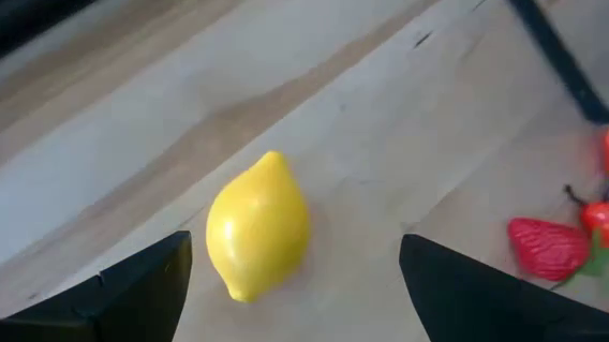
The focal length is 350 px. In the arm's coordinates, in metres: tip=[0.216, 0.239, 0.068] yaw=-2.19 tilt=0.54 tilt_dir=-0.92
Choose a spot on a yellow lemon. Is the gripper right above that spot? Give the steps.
Yellow lemon: at (257, 223)
Where the gripper would land: (280, 254)
Error right in the image ≈ -0.010 m
Error up in the image ≈ 0.012 m
Image right, in the arm's axes = (cos(yaw), sin(yaw)) = (cos(-2.19), sin(-2.19)) = (-0.580, -0.814)
Image up, in the arm's axes = (-sin(yaw), cos(yaw)) = (0.814, -0.580)
Move = error right · image right + error up · image up = -0.010 · (-0.580, -0.814) + 0.012 · (0.814, -0.580) = (0.016, 0.001) m
Target = tip + move = (0.216, 0.239) + (0.016, 0.001) = (0.232, 0.240) m
Distance to move = √(0.016² + 0.001²) = 0.016 m
Lined up (within 0.02 m)? 0.016 < 0.02, so yes
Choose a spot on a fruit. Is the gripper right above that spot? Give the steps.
Fruit: at (550, 244)
Where the gripper would land: (280, 254)
Error right in the image ≈ 0.147 m
Error up in the image ≈ 0.004 m
Image right, in the arm's axes = (cos(yaw), sin(yaw)) = (cos(-2.19), sin(-2.19)) = (-0.580, -0.814)
Image up, in the arm's axes = (-sin(yaw), cos(yaw)) = (0.814, -0.580)
Move = error right · image right + error up · image up = 0.147 · (-0.580, -0.814) + 0.004 · (0.814, -0.580) = (-0.082, -0.122) m
Target = tip + move = (0.216, 0.239) + (-0.082, -0.122) = (0.134, 0.117) m
Distance to move = √((-0.082)² + (-0.122)²) = 0.147 m
Lined up (within 0.02 m)? 0.147 ≥ 0.02, so no
